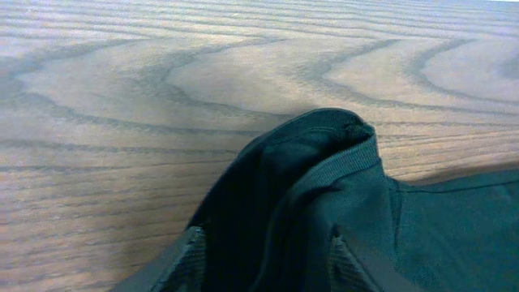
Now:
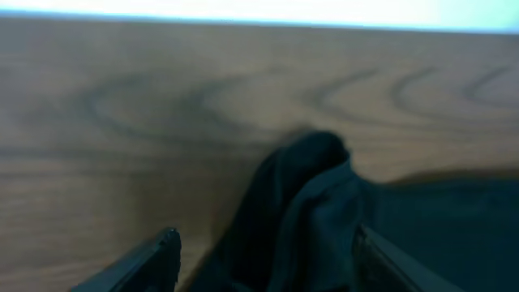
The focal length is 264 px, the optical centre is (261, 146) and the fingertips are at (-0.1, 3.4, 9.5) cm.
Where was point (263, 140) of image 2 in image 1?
[247, 124]
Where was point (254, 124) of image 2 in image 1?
[236, 105]
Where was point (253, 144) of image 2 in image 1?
[237, 129]
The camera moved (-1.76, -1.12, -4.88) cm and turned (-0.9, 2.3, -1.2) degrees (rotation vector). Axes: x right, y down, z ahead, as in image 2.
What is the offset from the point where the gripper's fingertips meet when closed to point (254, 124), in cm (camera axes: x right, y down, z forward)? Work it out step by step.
Same point in image 1: (236, 105)
Lens distortion: small
Corrected for the turn = (236, 105) rotated by (0.9, -2.3, 1.2) degrees = (226, 100)
Disparity in x = 226 - 254 = -28 px
Pixels from centre = 226 - 261 = -35 px
Depth = (focal length * move right - pixels from centre * move ahead) / disparity = (264 * (-1.76) - (-35) * (-4.88)) / (-28) = (-464.64 - 170.8) / (-28) = -635.44 / (-28) = 22.7 cm
Right of the camera = (x - centre x) * depth / focal length = (254 - 261) * 22.7 / 264 = -0.6 cm
Down from the camera = (y - centre y) * depth / focal length = (124 - 146) * 22.7 / 264 = -1.9 cm
Offset = (right, down, depth) - fingertips = (-0.6, -1.9, 22.7) - (-0.1, 3.4, 9.5) = (-0.5, -5.3, 13.2) cm
Would closing now pinch that exact spot? no
